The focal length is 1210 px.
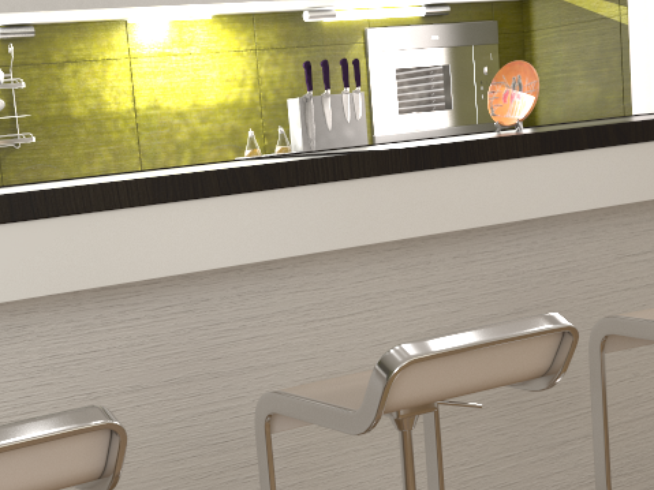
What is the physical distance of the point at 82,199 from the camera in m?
2.24

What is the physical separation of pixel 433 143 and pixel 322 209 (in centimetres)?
48

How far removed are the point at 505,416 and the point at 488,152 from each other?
0.74m

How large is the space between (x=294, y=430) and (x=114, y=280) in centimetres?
69

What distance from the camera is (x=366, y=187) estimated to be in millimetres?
2615

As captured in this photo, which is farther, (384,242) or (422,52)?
(422,52)

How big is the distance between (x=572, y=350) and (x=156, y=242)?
80 centimetres

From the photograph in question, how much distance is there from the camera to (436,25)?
500cm

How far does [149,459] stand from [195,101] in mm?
2094

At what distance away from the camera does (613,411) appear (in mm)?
3356

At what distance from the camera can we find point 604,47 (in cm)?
494

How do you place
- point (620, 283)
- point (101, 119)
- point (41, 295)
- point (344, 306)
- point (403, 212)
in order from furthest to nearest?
point (101, 119) → point (620, 283) → point (344, 306) → point (403, 212) → point (41, 295)

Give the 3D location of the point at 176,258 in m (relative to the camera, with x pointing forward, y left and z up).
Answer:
(2.36, 0.29, -0.03)

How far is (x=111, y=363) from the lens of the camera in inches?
98.9

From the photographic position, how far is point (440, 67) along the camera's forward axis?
5028 millimetres

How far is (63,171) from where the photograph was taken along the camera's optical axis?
4136 mm

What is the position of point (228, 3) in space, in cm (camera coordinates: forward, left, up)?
(411, 33, 81)

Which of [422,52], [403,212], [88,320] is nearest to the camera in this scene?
[88,320]

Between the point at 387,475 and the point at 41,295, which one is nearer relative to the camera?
the point at 41,295

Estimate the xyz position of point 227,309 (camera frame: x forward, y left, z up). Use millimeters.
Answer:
(2667, 220, -141)

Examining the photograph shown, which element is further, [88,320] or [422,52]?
[422,52]

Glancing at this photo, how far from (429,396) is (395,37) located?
3095mm

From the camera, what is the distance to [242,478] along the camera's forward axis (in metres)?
2.70
